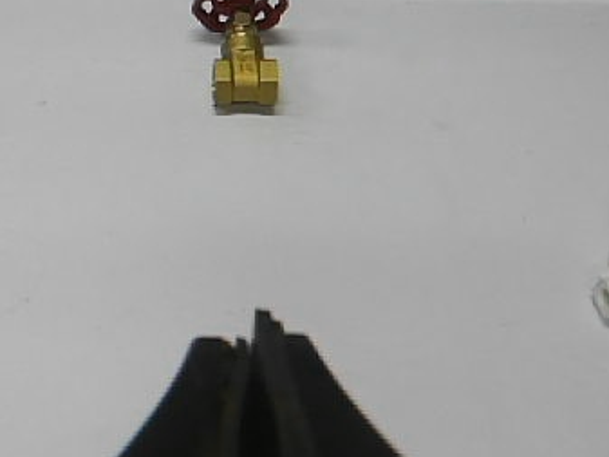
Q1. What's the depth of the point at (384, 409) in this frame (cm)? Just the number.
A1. 37

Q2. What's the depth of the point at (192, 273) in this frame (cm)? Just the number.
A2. 40

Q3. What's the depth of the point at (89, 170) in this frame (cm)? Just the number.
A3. 43

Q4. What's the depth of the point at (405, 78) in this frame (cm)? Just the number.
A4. 50

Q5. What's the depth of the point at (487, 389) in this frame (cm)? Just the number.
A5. 38

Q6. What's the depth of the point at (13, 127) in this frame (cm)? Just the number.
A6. 44

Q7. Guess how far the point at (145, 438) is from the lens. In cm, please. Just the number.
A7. 9

